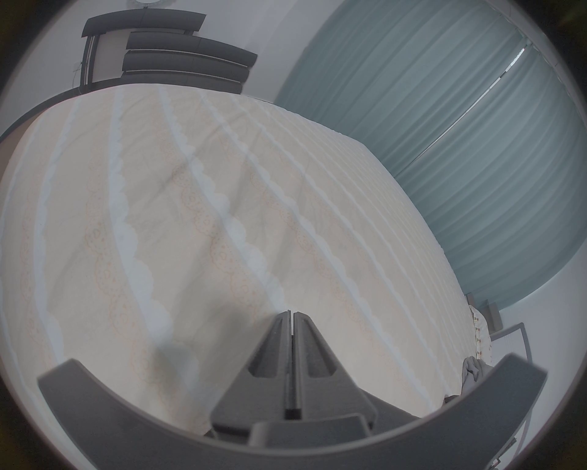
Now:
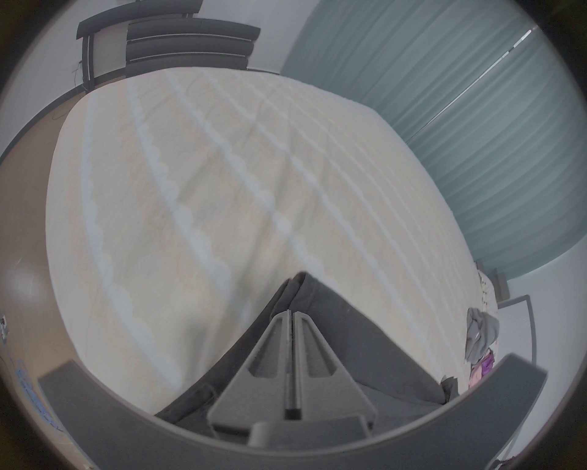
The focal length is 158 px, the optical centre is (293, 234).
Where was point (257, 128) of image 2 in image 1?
[188, 171]
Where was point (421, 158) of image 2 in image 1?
[409, 194]
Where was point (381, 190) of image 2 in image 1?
[372, 255]
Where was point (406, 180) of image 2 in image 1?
[399, 227]
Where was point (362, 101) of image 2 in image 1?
[351, 135]
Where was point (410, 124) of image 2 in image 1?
[399, 159]
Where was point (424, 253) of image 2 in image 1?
[421, 328]
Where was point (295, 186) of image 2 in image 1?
[221, 286]
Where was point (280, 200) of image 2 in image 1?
[185, 320]
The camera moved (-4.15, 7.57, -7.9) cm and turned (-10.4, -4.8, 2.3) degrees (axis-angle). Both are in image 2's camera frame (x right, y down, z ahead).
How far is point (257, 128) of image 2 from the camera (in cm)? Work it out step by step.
In image 1: (188, 171)
Lens distortion: too large to triangulate
Depth ≈ 20.4 cm
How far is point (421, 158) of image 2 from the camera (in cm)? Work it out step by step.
In image 1: (409, 194)
Lens distortion: too large to triangulate
Depth ≈ 101.0 cm
